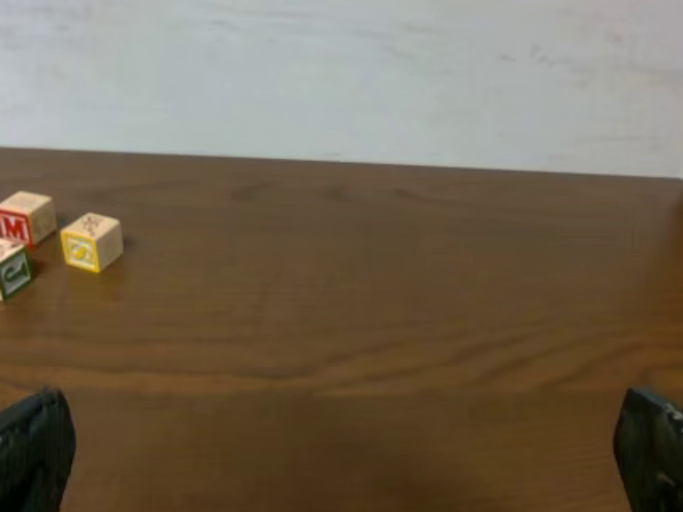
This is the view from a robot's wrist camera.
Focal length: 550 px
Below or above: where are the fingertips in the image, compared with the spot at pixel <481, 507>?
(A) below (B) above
(B)
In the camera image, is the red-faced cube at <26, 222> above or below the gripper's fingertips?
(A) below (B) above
(B)
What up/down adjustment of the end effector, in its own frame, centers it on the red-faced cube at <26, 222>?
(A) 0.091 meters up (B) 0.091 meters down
(B)
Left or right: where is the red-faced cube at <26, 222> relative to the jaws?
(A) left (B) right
(A)
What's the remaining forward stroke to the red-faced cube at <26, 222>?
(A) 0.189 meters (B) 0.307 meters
(B)
